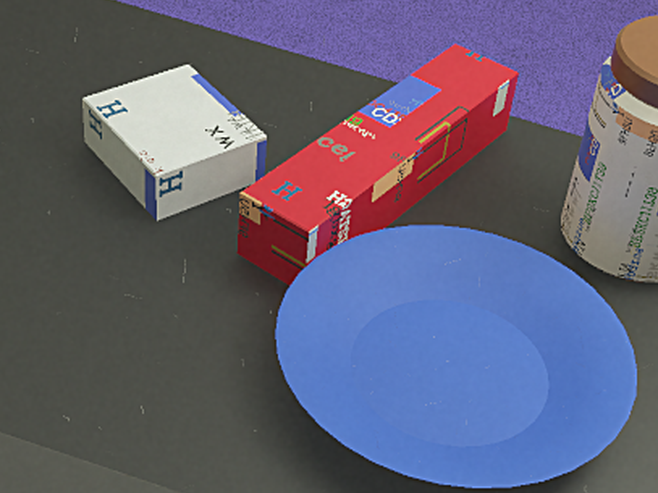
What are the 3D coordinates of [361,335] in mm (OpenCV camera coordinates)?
(15, 41, 570)

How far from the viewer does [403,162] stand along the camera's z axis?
0.614m

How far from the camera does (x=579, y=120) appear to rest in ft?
6.135

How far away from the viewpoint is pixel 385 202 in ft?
2.034

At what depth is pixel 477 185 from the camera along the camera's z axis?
2.196ft

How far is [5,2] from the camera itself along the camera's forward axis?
771mm

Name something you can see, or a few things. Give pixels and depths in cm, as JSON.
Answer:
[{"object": "box", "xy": [173, 141], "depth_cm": 62.6}]

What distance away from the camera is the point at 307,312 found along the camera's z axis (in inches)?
22.07

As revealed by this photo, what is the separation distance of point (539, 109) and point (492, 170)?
1237 millimetres

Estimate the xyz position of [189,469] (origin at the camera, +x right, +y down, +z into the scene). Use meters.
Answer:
(-0.058, 0.093, 0.508)

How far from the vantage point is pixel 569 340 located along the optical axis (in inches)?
22.44

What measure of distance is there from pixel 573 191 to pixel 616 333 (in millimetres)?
88

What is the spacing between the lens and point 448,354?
1.856 feet
